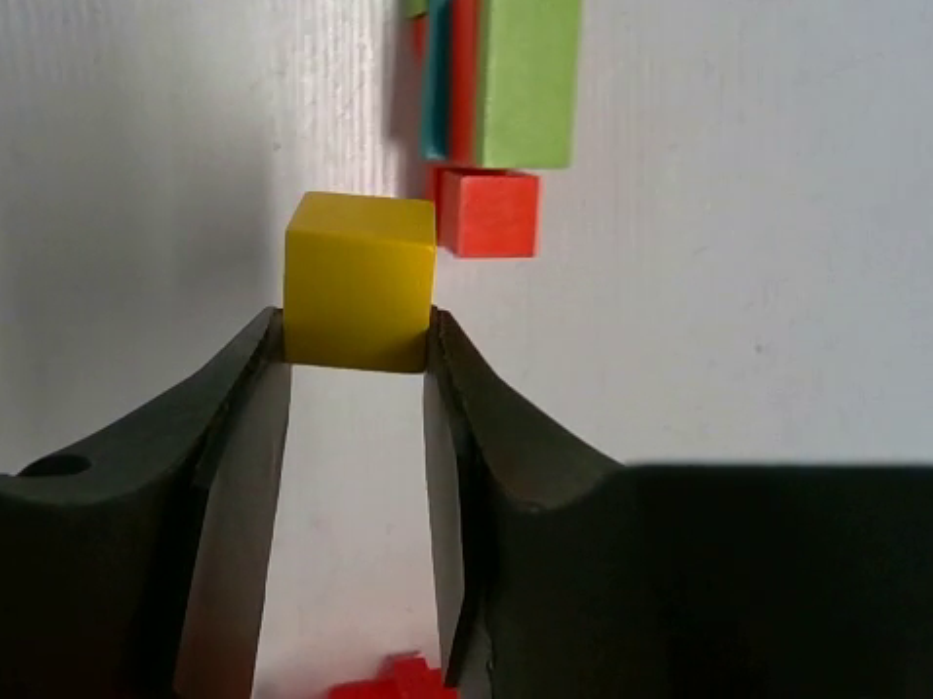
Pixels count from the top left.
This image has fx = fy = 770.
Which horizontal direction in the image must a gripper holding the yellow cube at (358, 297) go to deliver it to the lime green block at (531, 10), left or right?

Right

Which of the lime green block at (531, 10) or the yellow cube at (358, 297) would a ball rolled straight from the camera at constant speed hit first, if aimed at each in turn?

The yellow cube

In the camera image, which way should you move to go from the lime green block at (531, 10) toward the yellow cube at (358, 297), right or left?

Left

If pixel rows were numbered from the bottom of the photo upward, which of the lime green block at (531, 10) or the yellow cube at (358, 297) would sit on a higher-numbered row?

The lime green block

